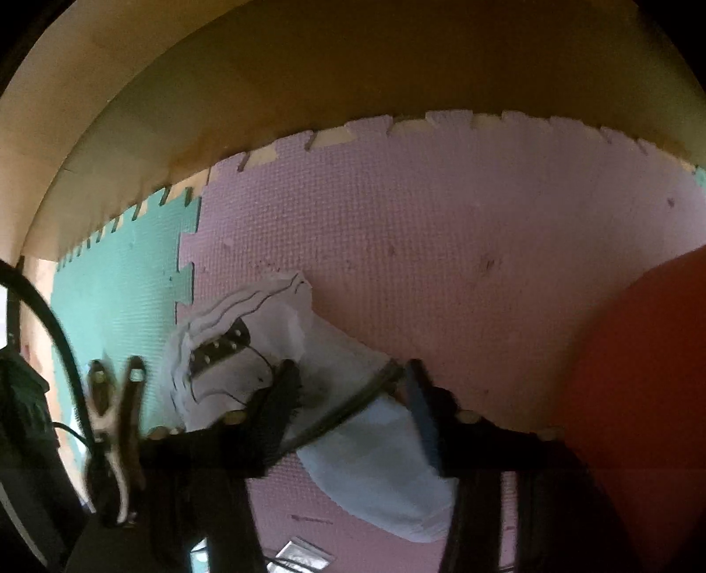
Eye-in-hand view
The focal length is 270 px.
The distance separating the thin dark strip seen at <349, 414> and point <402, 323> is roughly 53 millimeters.
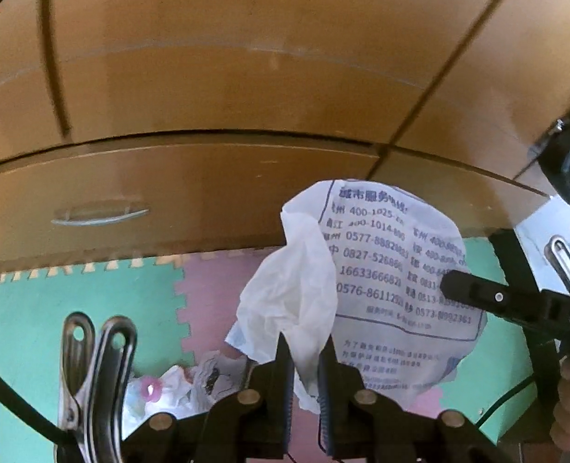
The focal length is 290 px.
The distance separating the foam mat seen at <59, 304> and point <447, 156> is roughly 750 millimeters.
